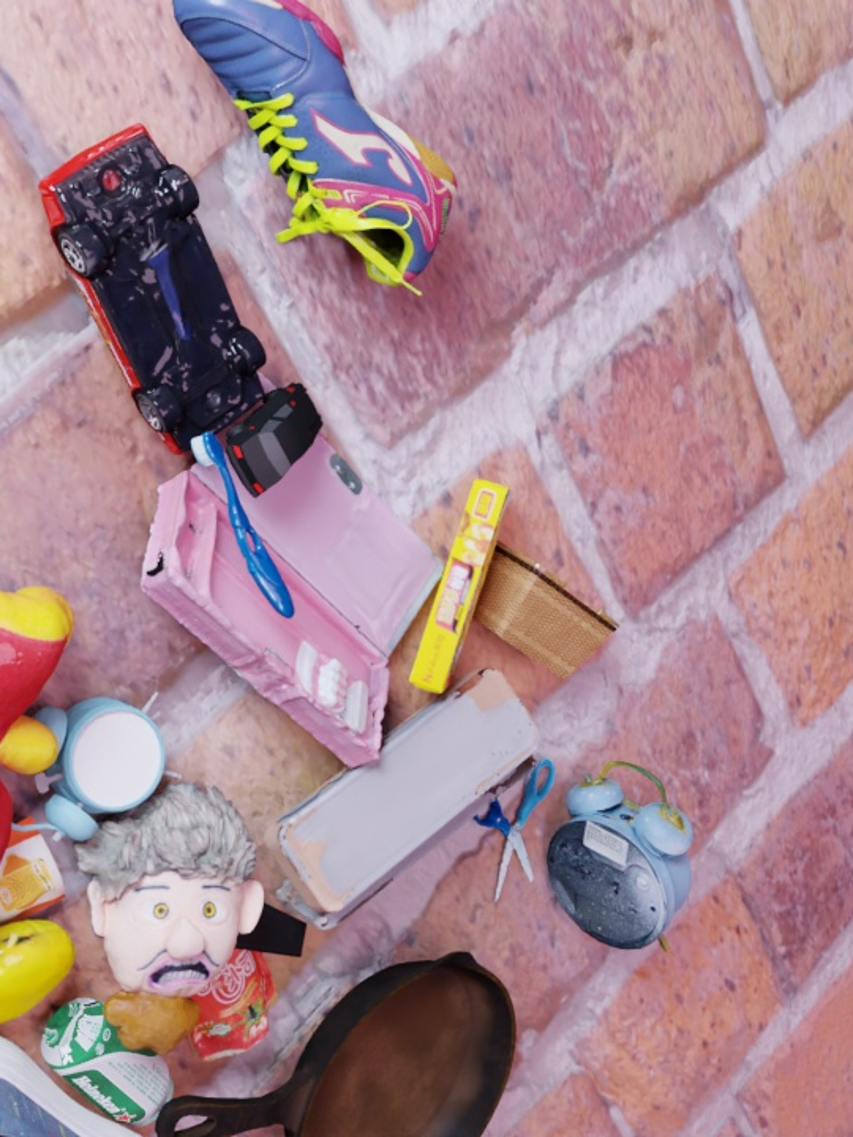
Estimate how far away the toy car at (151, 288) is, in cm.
85.3
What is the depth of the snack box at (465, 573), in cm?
104.1
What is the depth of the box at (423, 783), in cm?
104.6
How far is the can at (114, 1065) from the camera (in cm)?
98.6
